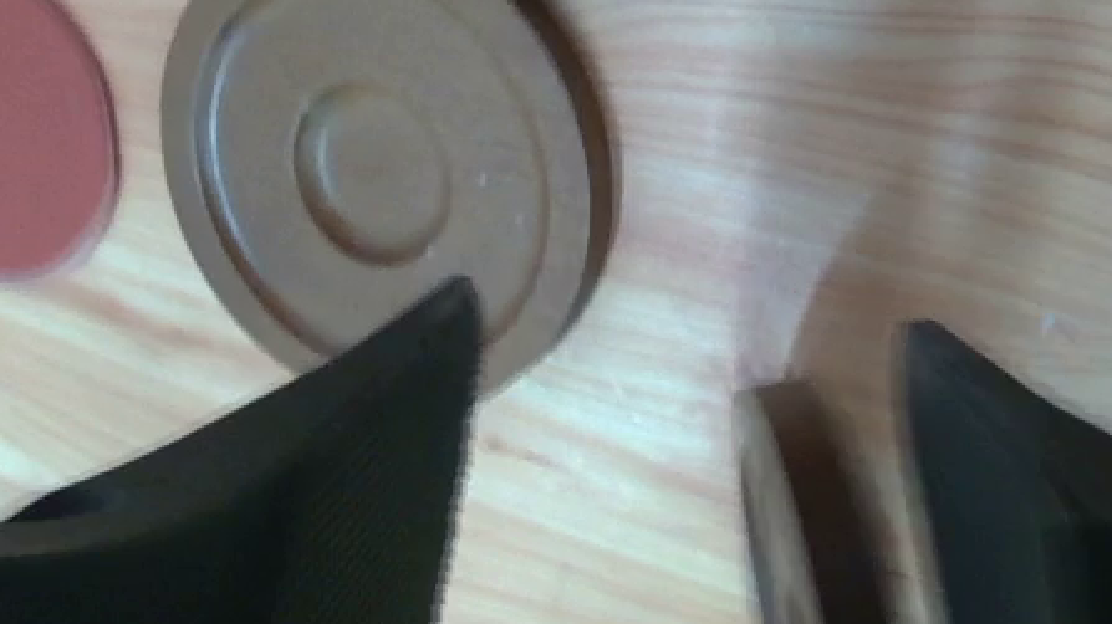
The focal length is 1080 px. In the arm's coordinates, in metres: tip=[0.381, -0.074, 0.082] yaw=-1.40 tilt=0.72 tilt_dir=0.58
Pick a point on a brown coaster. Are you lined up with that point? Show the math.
Brown coaster: pixel (386, 157)
Where the gripper would land if lowered vertically: (807, 232)
Error right in the image ~ -0.091 m
Error up in the image ~ 0.009 m
Image right, in the arm's axes = (cos(yaw), sin(yaw)) = (cos(-1.40), sin(-1.40)) = (0.170, -0.985)
Image up, in the arm's axes = (-sin(yaw), cos(yaw)) = (0.985, 0.170)
Move = error right * image right + error up * image up = -0.091 * (0.170, -0.985) + 0.009 * (0.985, 0.170) = (-0.007, 0.091) m
New position = tip + move = (0.381, -0.074) + (-0.007, 0.091) = (0.374, 0.017) m
Distance to move = sqrt((-0.007)**2 + 0.091**2) = 0.091 m
Lined up (within 0.02 m)? 0.091 >= 0.02, so no
